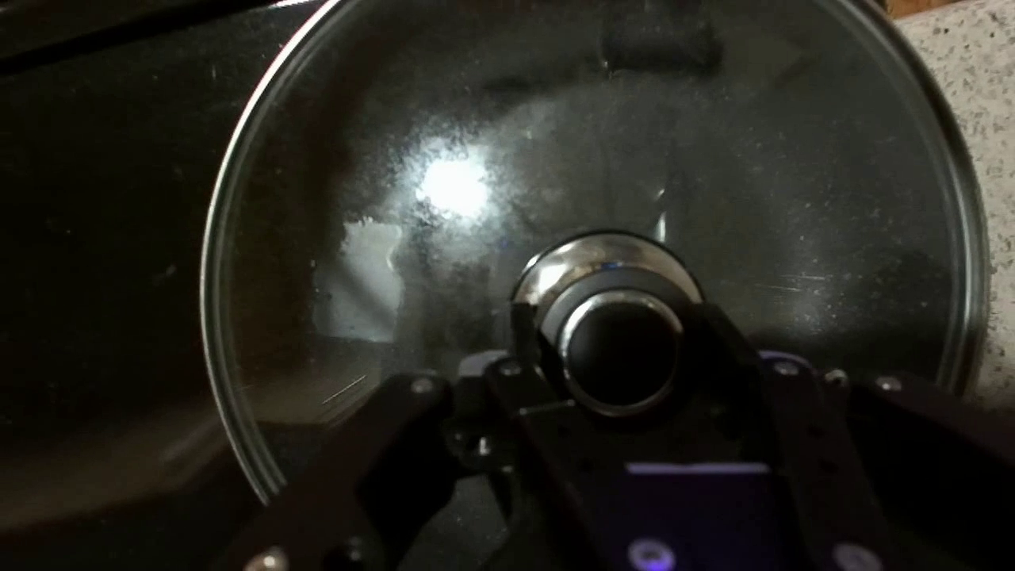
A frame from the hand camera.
Input: Tell me the width of the round knob @ x=622, y=331 in the real world. I need it in centimetres.
Output: about 3.2 centimeters
Input: depth of the round knob @ x=622, y=331
I need it in centimetres.
Output: about 15.3 centimeters
